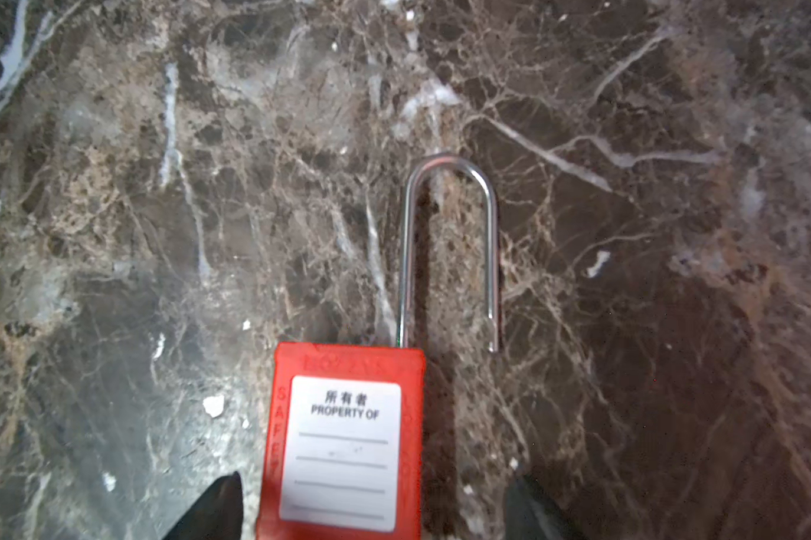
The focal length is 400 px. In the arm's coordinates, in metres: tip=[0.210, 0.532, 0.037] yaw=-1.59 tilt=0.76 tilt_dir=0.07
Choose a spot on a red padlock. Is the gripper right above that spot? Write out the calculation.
Red padlock: at (339, 456)
Where the gripper would land: (365, 496)
Gap right in the picture ≈ -0.006 m
Gap up in the picture ≈ 0.009 m
Picture right, in the arm's axes = (cos(yaw), sin(yaw)) = (cos(-1.59), sin(-1.59)) = (-0.019, -1.000)
Picture up, in the arm's axes = (-sin(yaw), cos(yaw)) = (1.000, -0.019)
Move = gap right * picture right + gap up * picture up = -0.006 * (-0.019, -1.000) + 0.009 * (1.000, -0.019) = (0.009, 0.006) m
New position = tip + move = (0.210, 0.532) + (0.009, 0.006) = (0.219, 0.538) m
Length of the move = sqrt(0.009^2 + 0.006^2) = 0.011 m
Lined up (within 0.02 m)? 0.011 < 0.02, so yes
